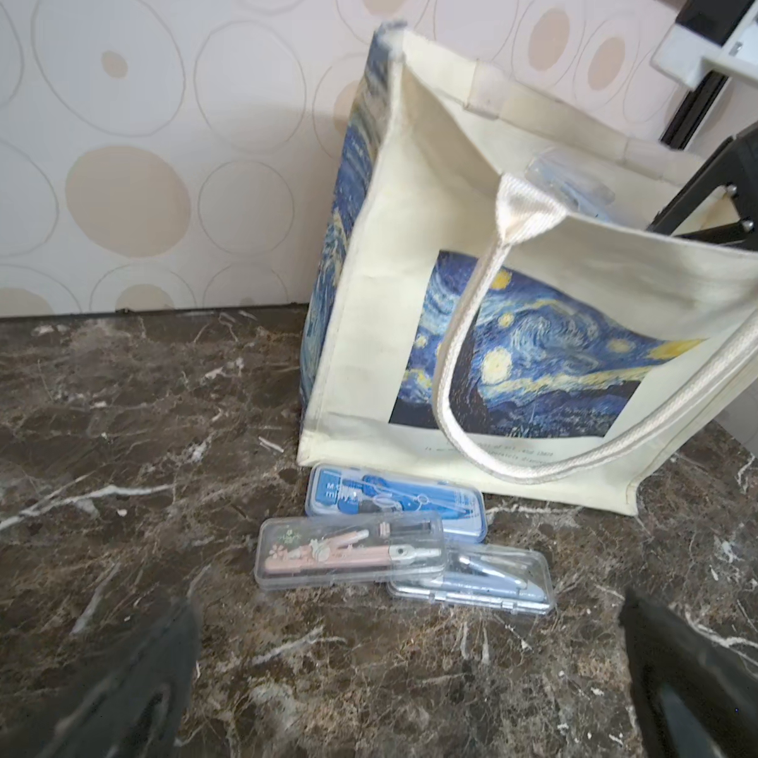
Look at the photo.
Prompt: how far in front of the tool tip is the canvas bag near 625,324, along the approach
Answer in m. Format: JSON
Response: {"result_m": 0.214}

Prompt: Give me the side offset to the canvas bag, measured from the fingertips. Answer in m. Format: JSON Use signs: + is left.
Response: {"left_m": -0.150}

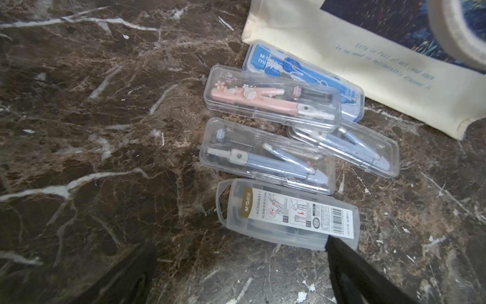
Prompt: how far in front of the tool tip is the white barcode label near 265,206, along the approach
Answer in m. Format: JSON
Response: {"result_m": 0.049}

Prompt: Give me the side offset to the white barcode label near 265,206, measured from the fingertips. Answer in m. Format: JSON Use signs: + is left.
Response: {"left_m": -0.021}

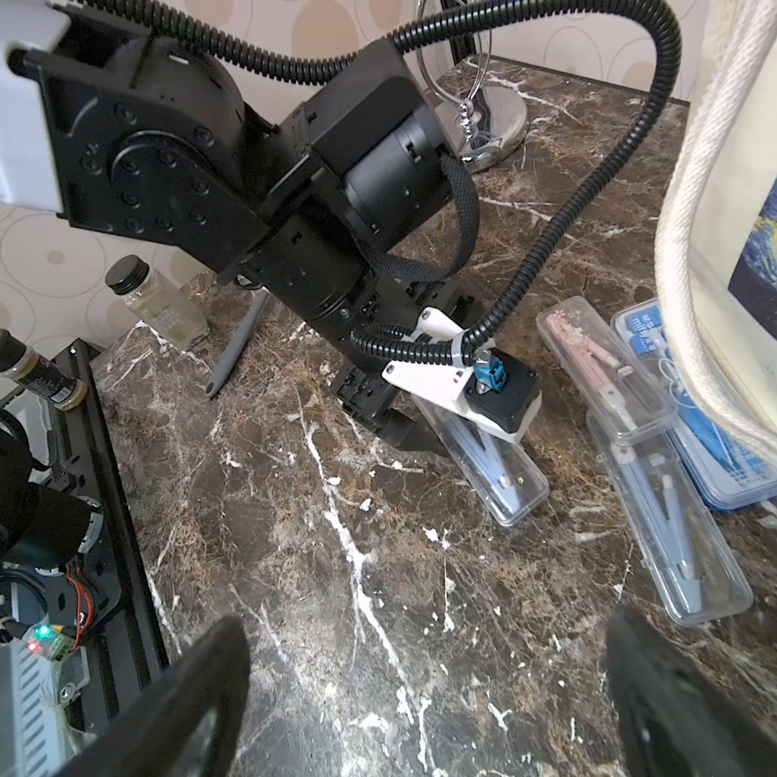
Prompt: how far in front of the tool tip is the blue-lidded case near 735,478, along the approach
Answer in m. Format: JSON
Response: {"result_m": 0.158}

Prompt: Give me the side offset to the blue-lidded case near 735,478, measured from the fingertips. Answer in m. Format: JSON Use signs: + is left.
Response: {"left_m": -0.192}

